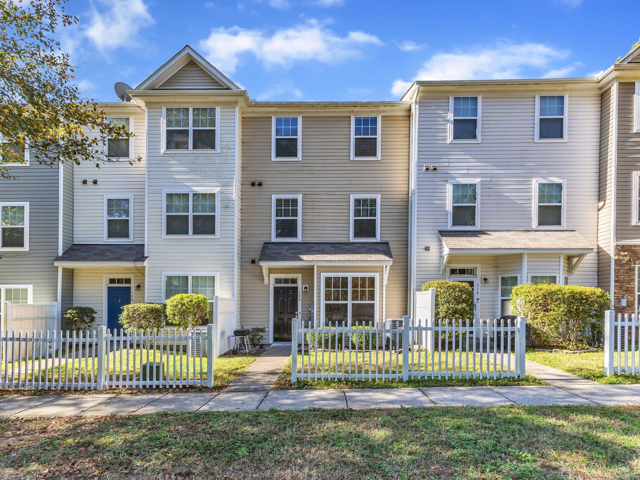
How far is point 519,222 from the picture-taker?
1380cm

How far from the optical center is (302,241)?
576 inches

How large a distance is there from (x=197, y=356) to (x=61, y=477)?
7.61 meters

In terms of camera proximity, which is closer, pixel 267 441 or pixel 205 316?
pixel 267 441

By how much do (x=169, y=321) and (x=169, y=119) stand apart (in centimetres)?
683

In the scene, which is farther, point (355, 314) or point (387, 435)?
point (355, 314)

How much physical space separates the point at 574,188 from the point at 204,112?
1284 centimetres

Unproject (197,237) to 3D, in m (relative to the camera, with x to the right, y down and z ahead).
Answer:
(-4.19, -0.10, 13.84)

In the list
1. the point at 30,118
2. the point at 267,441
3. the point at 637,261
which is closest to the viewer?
the point at 267,441

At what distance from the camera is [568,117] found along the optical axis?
538 inches

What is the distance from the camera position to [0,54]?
24.7 ft

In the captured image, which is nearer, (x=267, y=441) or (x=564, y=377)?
(x=267, y=441)

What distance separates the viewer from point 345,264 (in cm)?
1330

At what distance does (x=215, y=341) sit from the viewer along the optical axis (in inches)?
440

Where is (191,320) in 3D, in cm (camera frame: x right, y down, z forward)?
(-397, 249, 1253)

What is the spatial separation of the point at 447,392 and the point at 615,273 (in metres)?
8.99

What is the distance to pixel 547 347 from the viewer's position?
12.0 m

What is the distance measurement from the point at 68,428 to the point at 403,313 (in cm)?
1092

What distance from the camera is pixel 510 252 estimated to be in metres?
12.7

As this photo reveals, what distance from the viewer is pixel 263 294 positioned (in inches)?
572

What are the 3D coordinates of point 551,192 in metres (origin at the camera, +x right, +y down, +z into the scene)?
(7.84, -1.63, 13.81)

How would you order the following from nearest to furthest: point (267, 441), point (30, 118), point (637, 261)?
point (267, 441) < point (30, 118) < point (637, 261)

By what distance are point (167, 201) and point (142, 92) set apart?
143 inches
